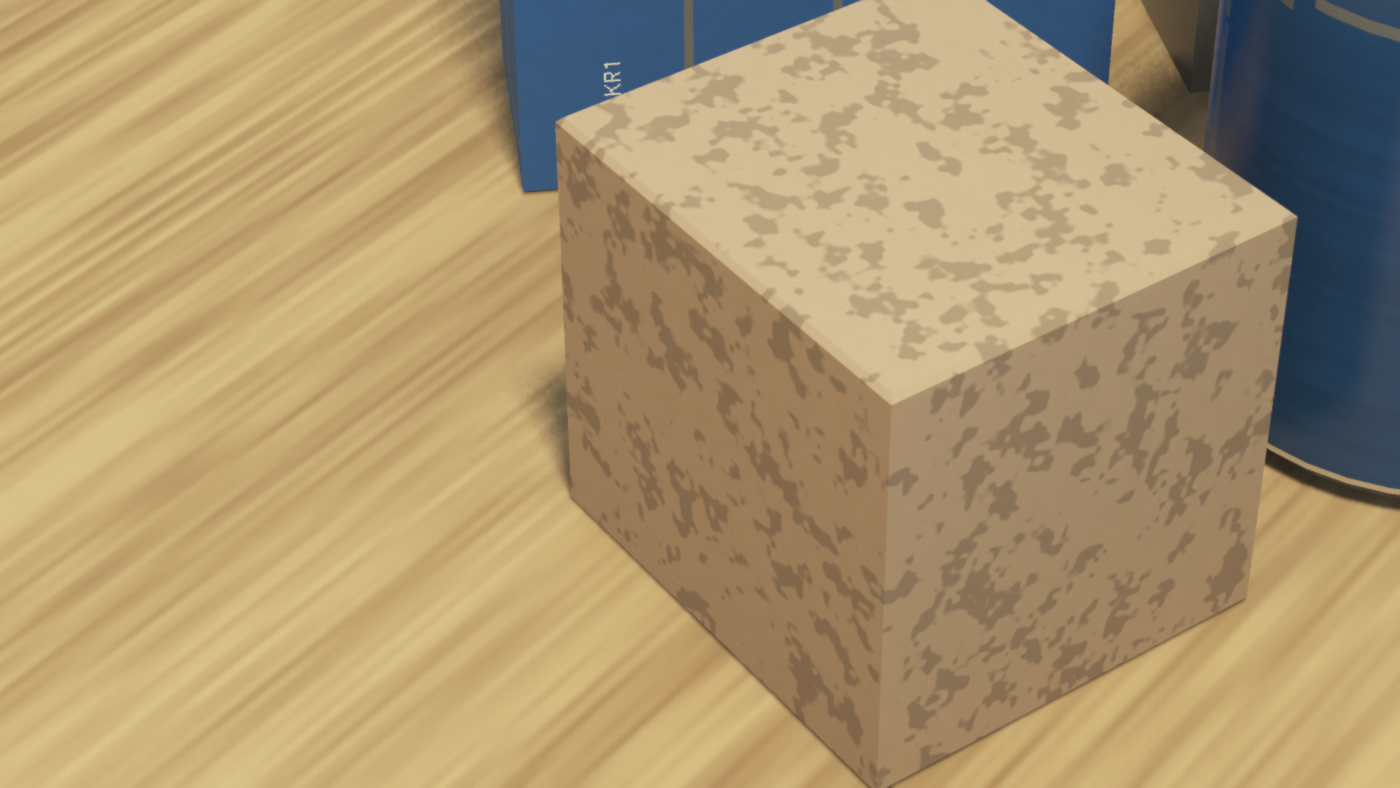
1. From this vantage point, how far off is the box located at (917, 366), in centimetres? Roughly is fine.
Approx. 36 cm
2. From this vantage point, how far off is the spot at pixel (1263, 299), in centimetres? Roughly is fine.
Approx. 39 cm
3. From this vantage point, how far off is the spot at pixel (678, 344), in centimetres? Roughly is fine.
Approx. 40 cm
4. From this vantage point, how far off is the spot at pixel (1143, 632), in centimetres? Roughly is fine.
Approx. 41 cm
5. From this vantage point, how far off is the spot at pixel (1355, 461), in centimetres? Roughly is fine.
Approx. 43 cm
